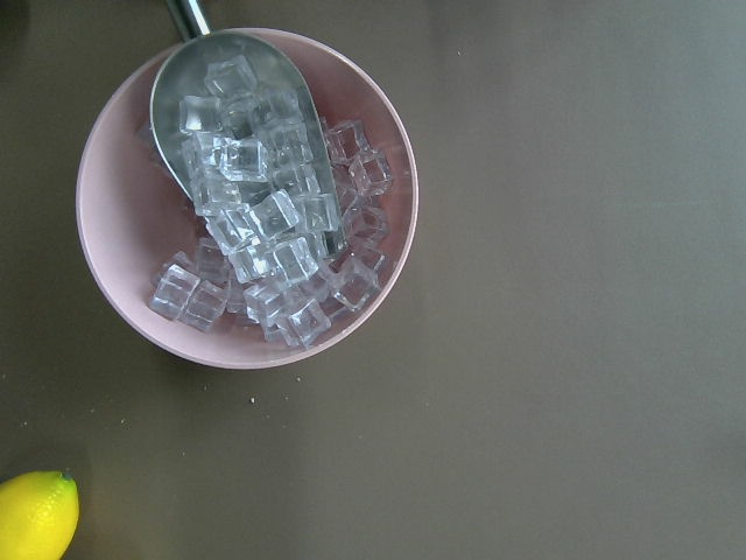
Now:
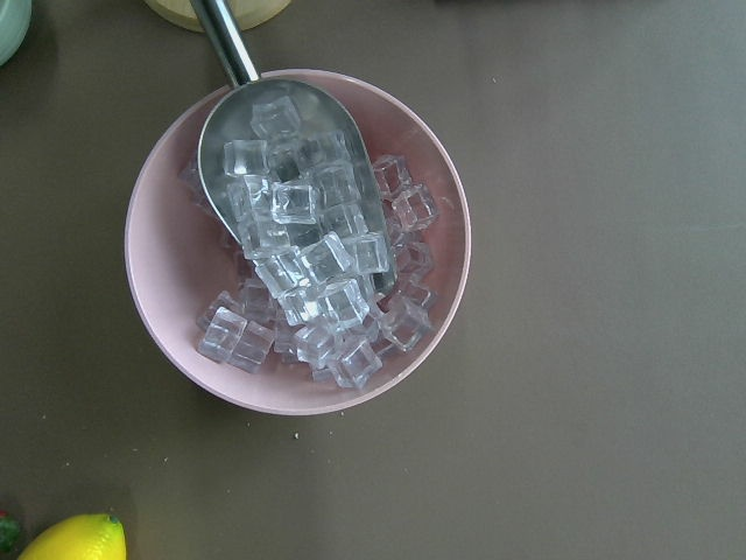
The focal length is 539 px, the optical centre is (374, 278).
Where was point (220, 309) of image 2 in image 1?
[173, 267]
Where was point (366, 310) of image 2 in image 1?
[315, 269]
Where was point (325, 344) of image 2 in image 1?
[274, 301]
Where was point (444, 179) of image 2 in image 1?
[398, 145]
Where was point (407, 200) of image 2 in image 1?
[362, 165]
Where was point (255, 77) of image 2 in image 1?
[207, 31]
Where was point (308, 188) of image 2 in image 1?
[258, 145]
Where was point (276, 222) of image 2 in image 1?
[228, 179]
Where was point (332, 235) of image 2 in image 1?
[281, 191]
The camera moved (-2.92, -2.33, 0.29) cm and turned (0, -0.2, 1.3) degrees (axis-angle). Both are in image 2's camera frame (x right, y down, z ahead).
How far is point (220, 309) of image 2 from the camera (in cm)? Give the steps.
Same point in image 1: (173, 267)
Lens distortion: small
Corrected for the turn = (173, 267) rotated by (0, 0.2, -1.3) degrees = (175, 272)
Shift in x = 175 - 220 = -45 px
Pixels from centre = 175 - 374 = -199 px
Depth = (focal length · move right - pixels from centre · move ahead) / shift = (539 · (-2.92) - (-199) · 0.29) / (-45) = (-1573.88 - (-57.71)) / (-45) = -1516.17 / (-45) = 33.7 cm
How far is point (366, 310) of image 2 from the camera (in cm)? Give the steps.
Same point in image 1: (315, 269)
Lens distortion: small
Corrected for the turn = (315, 269) rotated by (0, 0.2, -1.3) degrees = (317, 270)
Shift in x = 317 - 366 = -49 px
Pixels from centre = 317 - 374 = -57 px
Depth = (focal length · move right - pixels from centre · move ahead) / shift = (539 · (-2.92) - (-57) · 0.29) / (-49) = (-1573.88 - (-16.53)) / (-49) = -1557.35 / (-49) = 31.8 cm
